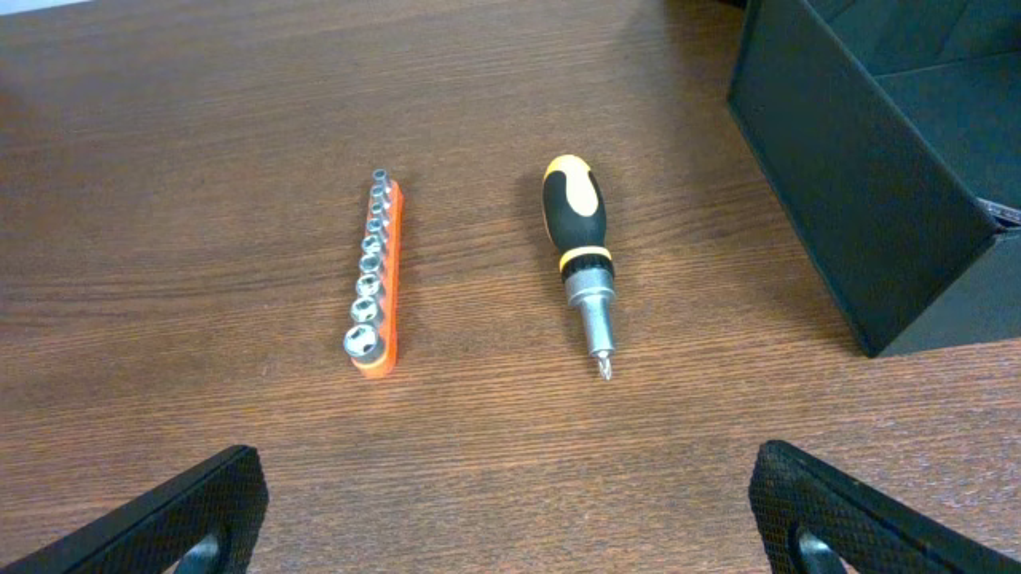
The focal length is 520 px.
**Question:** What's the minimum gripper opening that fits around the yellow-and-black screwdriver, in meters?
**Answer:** About 0.022 metres.

